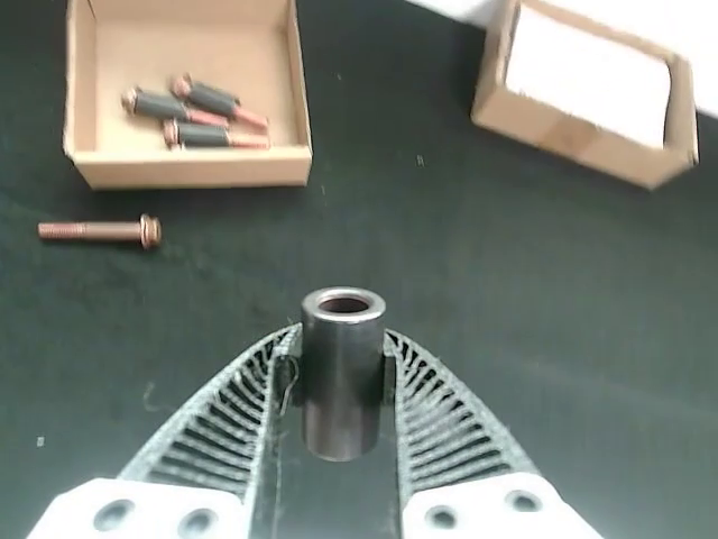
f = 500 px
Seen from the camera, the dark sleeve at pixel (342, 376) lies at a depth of 12 centimeters.
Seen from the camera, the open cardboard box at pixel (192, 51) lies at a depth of 41 centimeters.
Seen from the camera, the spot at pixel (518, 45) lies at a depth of 43 centimeters.
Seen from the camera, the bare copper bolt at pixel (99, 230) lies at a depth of 34 centimeters.
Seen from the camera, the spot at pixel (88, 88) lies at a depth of 37 centimeters.
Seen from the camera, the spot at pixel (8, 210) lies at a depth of 34 centimeters.
